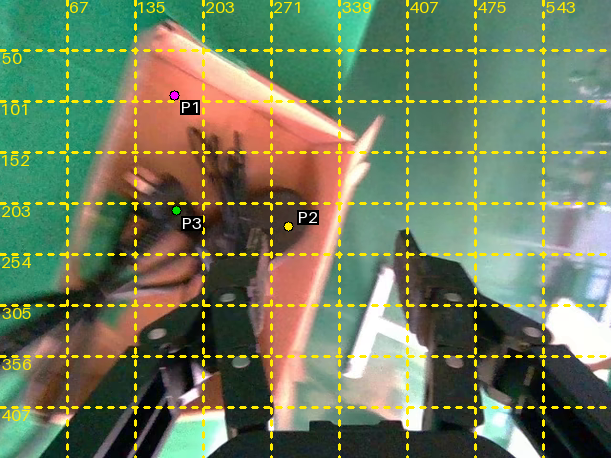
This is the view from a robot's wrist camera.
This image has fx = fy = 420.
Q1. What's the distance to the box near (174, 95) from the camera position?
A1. 28.7cm from the camera.

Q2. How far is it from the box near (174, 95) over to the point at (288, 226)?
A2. It's about 13.3cm.

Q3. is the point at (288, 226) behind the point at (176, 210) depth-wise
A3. Yes

